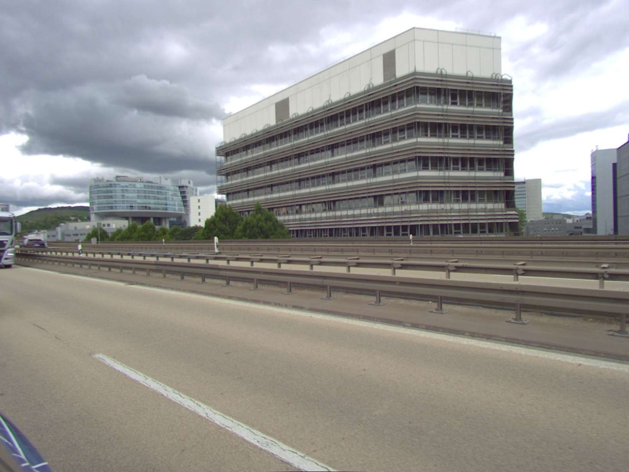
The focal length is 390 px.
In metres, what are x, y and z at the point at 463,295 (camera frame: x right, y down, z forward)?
(2.42, 0.94, 6.34)

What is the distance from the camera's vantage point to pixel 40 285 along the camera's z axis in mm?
14510

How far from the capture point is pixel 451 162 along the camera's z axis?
51.9 m

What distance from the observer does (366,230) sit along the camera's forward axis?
57076 mm

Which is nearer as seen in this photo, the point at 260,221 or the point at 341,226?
the point at 260,221

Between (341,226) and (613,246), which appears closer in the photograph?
(613,246)

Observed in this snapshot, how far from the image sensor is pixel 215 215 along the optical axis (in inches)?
2093

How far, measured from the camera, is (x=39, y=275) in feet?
64.1

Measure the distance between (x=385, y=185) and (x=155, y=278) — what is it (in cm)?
4174

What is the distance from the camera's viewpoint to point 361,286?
778cm

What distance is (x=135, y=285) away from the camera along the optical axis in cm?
1375

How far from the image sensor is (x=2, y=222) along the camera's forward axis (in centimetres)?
2471

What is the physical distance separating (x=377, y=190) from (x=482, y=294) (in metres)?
48.1

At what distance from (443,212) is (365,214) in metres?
11.4

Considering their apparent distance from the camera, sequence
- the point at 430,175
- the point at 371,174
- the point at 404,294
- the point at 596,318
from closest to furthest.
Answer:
the point at 596,318 < the point at 404,294 < the point at 430,175 < the point at 371,174

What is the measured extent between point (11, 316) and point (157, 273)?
7.66 meters

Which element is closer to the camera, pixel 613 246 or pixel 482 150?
pixel 613 246

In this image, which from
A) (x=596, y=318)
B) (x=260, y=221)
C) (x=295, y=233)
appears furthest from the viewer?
(x=295, y=233)

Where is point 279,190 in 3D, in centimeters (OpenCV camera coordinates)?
(-645, -818, 7285)

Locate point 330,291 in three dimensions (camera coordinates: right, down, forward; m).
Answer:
(0.39, 1.31, 9.57)

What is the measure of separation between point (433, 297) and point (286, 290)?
392 cm

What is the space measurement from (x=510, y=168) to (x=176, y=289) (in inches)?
2672

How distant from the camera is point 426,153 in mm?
49431
